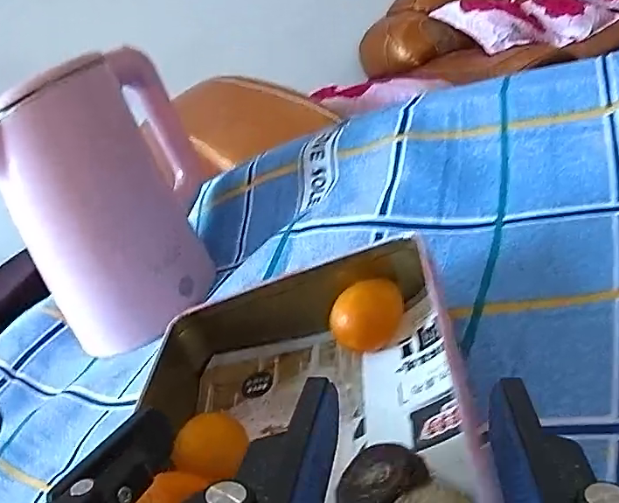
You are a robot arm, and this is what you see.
**Question:** 4000 millimeters — is the point at 299,59 closer than that to the camera?
**Answer:** yes

**Question:** At what distance from the camera does the point at 270,3 appear in millimeters? Answer in a sentence.
**Answer:** The estimated depth of the point at 270,3 from the camera is 2295 millimeters.

**Question:** Which lies at the greater depth: the point at 288,184 or the point at 487,138? Answer in a sentence.
**Answer:** Of the point at 288,184 and the point at 487,138, the camera is farther from the point at 288,184.

**Question:** How far do you reckon the point at 509,261 is from the point at 270,3 in millimeters? Answer in a sentence.
**Answer:** The straight-line distance between the point at 509,261 and the point at 270,3 is 2332 millimeters.

**Question:** I'm wondering how far the point at 557,220 is from the point at 299,59. (Unit: millimeters) Answer in a sentence.
**Answer:** The segment joining the point at 299,59 and the point at 557,220 has a length of 2310 millimeters.

**Question:** Report the depth value at the point at 557,220. (Unit: millimeters) Answer in a sentence.
**Answer:** The point at 557,220 appears at a camera distance of 296 millimeters.

**Question:** Tell me how far into the scene the point at 438,107 sits, measured from the camera. (Unit: millimeters) Answer in a sentence.
**Answer:** The image puts the point at 438,107 at a depth of 394 millimeters.

**Question:** How far back from the lens is the point at 509,261 in millimeters? Answer in a sentence.
**Answer:** From where the picture was taken, the point at 509,261 is about 288 millimeters away.

